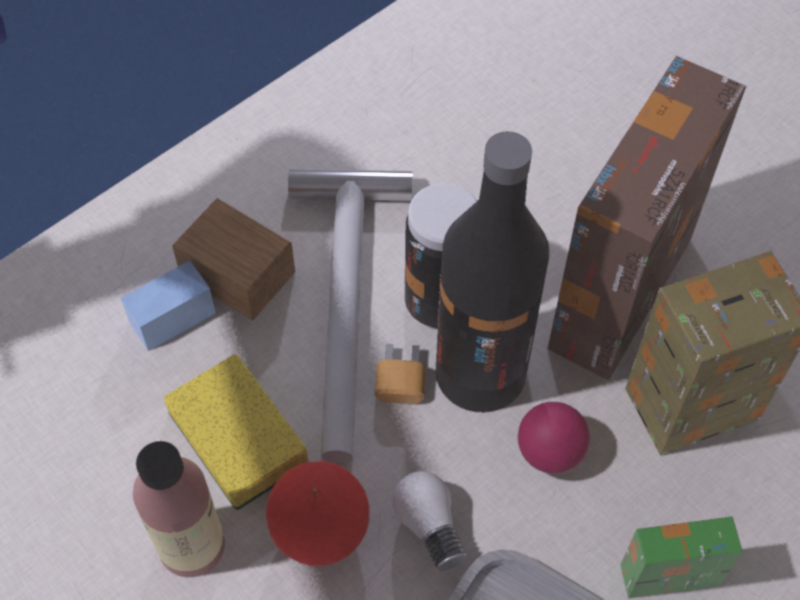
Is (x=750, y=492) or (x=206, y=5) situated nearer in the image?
(x=750, y=492)

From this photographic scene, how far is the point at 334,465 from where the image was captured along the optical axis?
953 millimetres

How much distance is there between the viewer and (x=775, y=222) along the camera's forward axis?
1137mm

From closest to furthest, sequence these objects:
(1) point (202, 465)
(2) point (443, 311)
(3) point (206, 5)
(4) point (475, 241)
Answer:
(4) point (475, 241) < (2) point (443, 311) < (1) point (202, 465) < (3) point (206, 5)

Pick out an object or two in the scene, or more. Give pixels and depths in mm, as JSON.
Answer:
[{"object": "block", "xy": [168, 305], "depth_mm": 1043}, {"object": "box", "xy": [715, 351], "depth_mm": 886}]

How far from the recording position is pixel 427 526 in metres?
0.95

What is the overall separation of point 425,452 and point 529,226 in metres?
0.24

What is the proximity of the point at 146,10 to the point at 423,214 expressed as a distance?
1390mm

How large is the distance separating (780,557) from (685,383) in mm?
171

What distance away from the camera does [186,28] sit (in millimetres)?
2193

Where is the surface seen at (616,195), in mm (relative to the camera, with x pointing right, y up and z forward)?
(152, 74, 895)

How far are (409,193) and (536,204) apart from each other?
0.381ft

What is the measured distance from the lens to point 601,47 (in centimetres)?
124.2

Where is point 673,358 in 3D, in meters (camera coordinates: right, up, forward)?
(0.200, -0.043, 0.930)

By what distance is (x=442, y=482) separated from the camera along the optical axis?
97.1 centimetres

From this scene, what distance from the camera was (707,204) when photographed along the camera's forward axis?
45.17 inches

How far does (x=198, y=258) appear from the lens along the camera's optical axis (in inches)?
41.63
